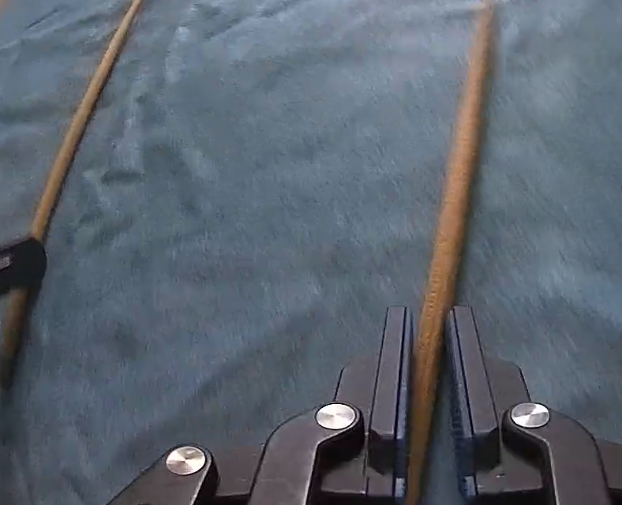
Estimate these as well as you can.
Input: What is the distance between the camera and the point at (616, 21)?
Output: about 15.0 cm
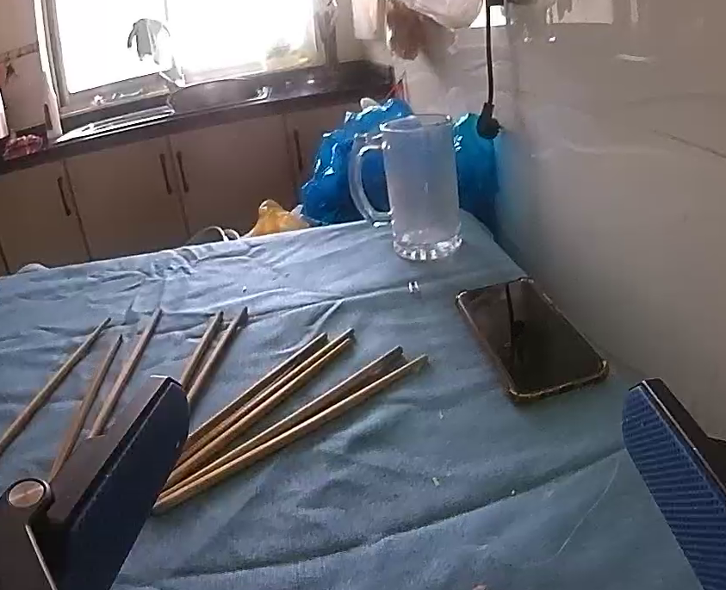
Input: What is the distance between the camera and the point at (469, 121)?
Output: about 80.5 cm
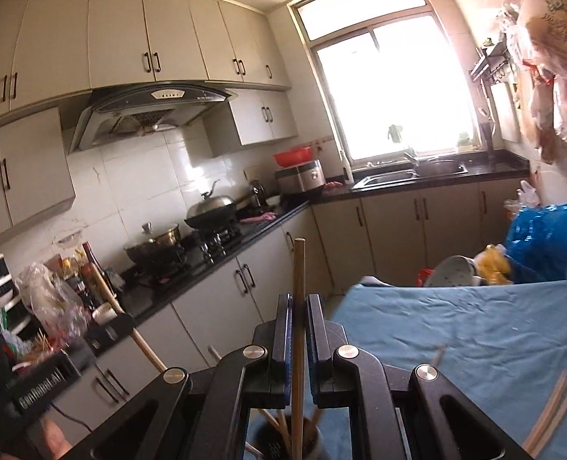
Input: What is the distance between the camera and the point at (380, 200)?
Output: about 142.5 cm
